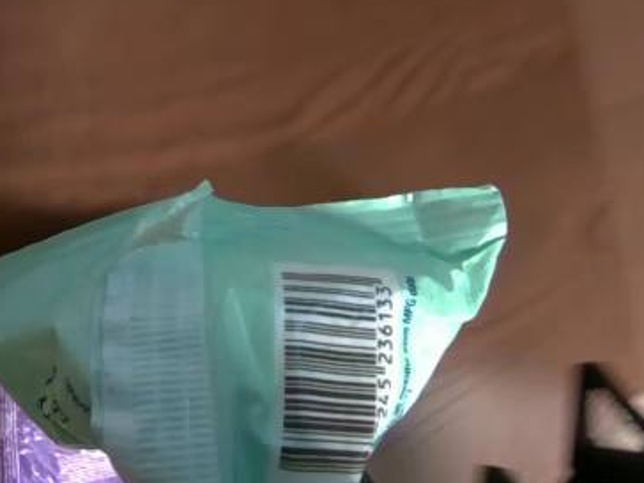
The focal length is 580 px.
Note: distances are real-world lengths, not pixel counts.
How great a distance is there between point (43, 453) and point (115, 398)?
200 millimetres

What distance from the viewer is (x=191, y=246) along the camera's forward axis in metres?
0.076

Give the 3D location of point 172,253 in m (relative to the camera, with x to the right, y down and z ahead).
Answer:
(-0.020, 0.002, 0.075)

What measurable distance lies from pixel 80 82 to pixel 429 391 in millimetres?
373

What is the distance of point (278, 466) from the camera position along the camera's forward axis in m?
0.066

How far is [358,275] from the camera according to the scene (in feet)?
0.245

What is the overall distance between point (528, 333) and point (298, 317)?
613mm

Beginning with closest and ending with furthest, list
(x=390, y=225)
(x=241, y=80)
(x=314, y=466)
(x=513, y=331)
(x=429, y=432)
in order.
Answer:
1. (x=314, y=466)
2. (x=390, y=225)
3. (x=241, y=80)
4. (x=429, y=432)
5. (x=513, y=331)

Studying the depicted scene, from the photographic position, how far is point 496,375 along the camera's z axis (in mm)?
588

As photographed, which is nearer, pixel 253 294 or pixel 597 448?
pixel 253 294

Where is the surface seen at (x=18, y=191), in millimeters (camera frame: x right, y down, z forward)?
(-156, -26, 281)

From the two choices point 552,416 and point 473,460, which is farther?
point 552,416

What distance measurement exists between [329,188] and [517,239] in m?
0.277

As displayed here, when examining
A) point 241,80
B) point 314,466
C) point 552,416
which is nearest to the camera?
point 314,466

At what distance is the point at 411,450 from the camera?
0.489 metres

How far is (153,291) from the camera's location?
0.233ft

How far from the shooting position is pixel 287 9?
1.384 feet

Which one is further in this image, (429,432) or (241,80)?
(429,432)

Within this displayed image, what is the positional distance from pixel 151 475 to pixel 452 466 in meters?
0.513

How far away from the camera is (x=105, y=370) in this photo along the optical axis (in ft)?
0.220

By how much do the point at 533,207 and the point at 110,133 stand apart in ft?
1.598

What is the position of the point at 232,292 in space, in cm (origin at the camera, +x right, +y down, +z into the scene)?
(-1.1, 0.6, 7.0)

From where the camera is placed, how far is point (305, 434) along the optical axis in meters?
0.066
